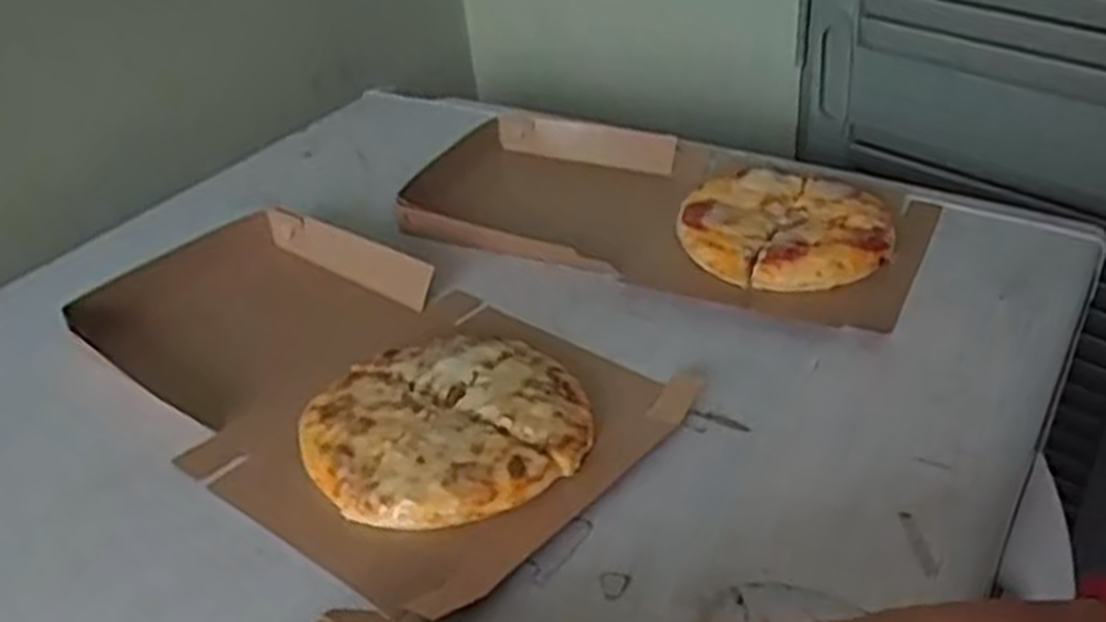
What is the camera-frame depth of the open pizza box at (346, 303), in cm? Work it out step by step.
Opposite edges: (74, 298), (586, 510)
Physical size parallel to the image plane ≈ 32.3 cm
Size in the image = √((586 − 74)² + (510 − 298)²) = 554 px
Focal length ≈ 1010 px
Depth = focal length × physical size / size in the image = 1010 × 32.3 / 554 = 58.9 cm
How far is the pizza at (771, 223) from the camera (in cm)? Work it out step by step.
Opposite edges: (678, 212), (894, 252)
Physical size parallel to the image plane ≈ 15.2 cm
Size in the image = √((894 − 678)² + (252 − 212)²) = 220 px
Depth = focal length × physical size / size in the image = 1010 × 15.2 / 220 = 69.8 cm
